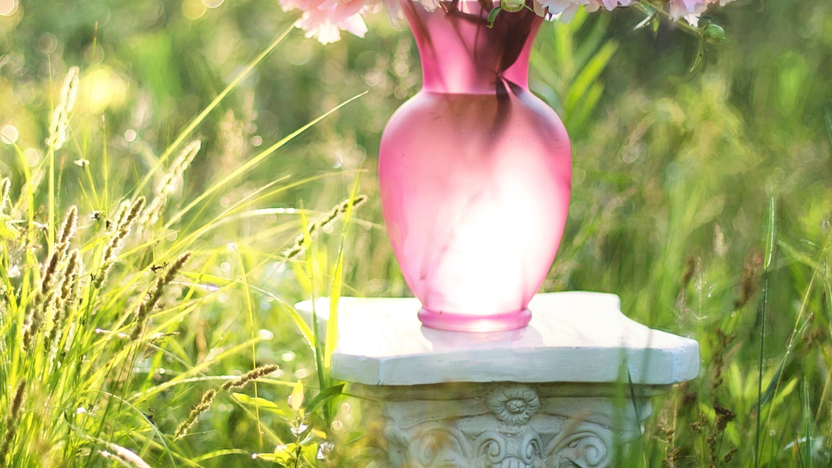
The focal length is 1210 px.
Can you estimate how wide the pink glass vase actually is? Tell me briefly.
Maybe 14.3 cm.
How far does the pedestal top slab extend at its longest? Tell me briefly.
Roughly 29.2 cm.
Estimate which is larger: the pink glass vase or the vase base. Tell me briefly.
It'd be the pink glass vase.
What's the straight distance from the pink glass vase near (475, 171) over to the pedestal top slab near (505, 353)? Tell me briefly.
It's about 13.5 cm.
